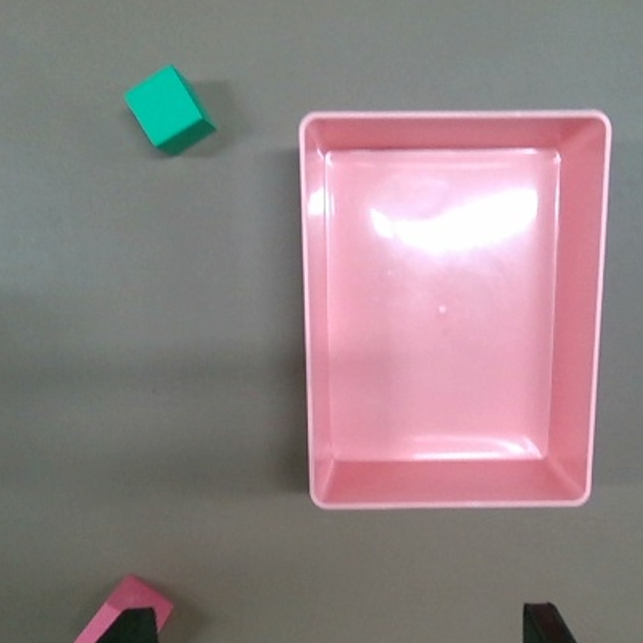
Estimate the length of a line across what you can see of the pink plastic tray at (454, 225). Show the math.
Physical size ≈ 32.5 cm
Opposite edges: (455, 112), (457, 505)
Size in the image = √((457 - 455)² + (505 - 112)²) = 393 px
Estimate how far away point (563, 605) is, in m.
0.661
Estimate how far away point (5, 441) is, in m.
0.622
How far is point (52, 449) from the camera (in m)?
0.624
